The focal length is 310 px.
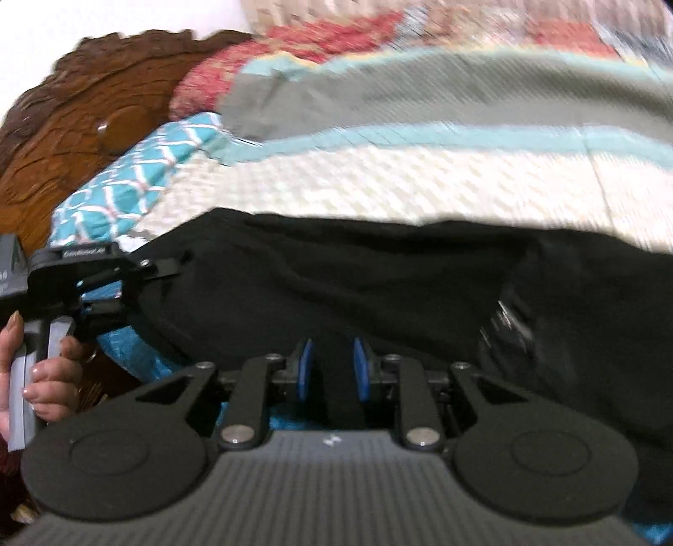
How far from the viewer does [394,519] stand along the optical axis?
0.038m

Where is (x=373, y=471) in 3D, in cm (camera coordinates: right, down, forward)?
(0.6, 3.3, 4.7)

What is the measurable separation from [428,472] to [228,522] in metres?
0.034

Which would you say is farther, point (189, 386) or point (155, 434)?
point (189, 386)

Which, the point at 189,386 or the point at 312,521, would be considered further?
the point at 189,386

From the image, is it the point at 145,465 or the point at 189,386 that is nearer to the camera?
the point at 145,465

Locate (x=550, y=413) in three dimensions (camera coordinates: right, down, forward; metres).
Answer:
(0.049, 0.031, 0.056)

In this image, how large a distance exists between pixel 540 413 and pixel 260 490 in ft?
0.200

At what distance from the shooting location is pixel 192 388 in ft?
0.237

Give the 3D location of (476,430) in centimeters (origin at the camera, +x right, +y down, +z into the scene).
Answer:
(2.8, 3.1, 5.5)

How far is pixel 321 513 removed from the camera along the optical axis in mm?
39

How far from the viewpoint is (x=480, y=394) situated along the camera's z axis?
0.070m

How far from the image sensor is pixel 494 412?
60 millimetres

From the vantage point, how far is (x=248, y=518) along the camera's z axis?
3.6 cm

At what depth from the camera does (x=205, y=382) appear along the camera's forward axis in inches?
3.01

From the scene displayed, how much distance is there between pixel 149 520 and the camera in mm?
31

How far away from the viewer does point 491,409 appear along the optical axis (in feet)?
0.202

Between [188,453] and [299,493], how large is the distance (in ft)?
0.072

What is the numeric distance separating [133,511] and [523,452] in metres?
0.069

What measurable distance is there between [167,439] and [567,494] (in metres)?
0.075
